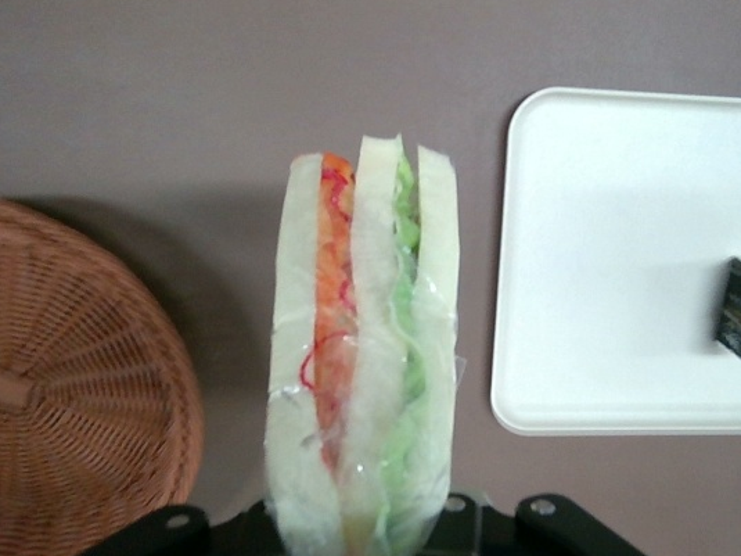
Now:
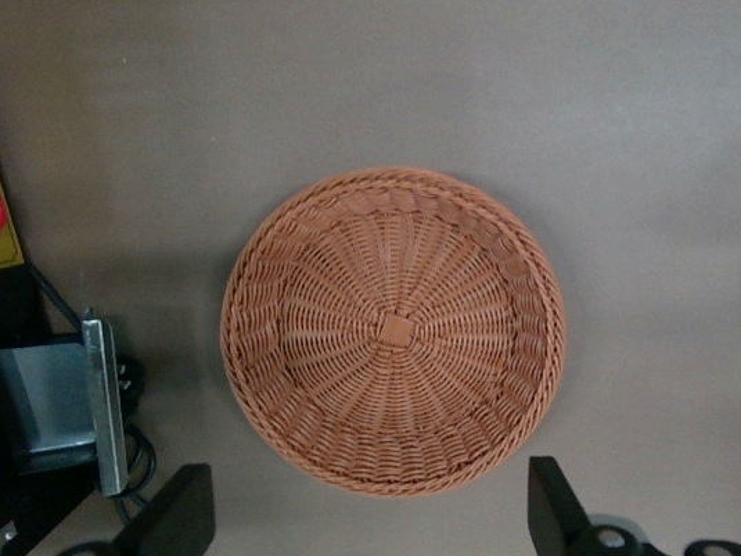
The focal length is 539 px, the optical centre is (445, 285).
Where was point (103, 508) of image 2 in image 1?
out of view
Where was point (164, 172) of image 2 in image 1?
out of view
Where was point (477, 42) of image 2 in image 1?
[101, 32]
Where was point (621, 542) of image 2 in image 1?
on the gripper
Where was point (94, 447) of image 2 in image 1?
out of view
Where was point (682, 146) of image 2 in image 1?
hidden
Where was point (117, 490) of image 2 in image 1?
out of view
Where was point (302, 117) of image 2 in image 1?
out of view
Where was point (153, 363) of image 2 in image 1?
out of view
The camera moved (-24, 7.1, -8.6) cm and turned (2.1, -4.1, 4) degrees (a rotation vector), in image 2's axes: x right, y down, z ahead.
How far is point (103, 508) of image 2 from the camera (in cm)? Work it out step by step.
Match in image 1: out of view, so can't triangulate
Depth ≈ 54.6 cm
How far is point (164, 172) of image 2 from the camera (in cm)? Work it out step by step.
Match in image 1: out of view, so can't triangulate
Depth ≈ 47.8 cm
